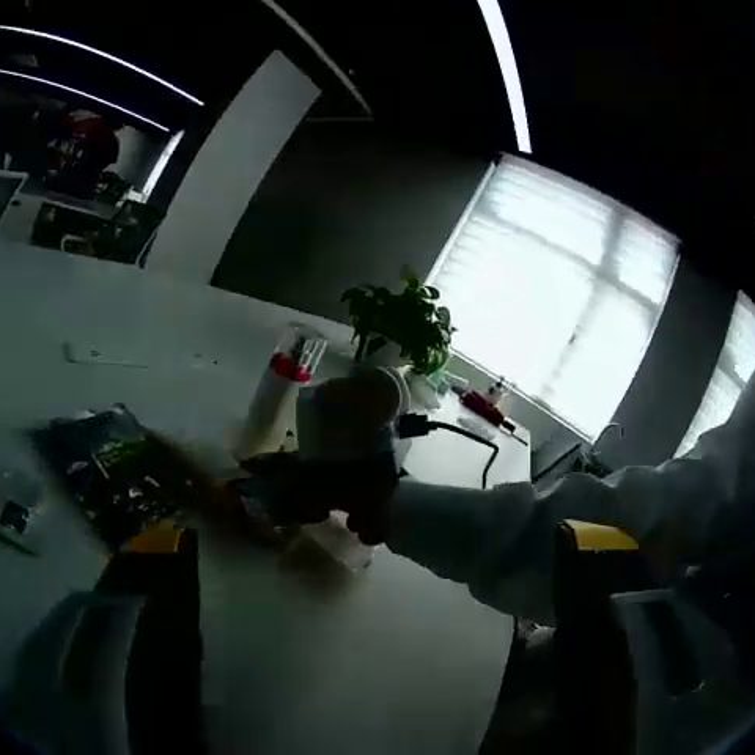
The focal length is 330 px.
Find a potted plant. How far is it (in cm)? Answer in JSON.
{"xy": [398, 323], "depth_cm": 101.4}
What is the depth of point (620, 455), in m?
1.850
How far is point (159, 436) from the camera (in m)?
0.288
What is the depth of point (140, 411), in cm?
30.1
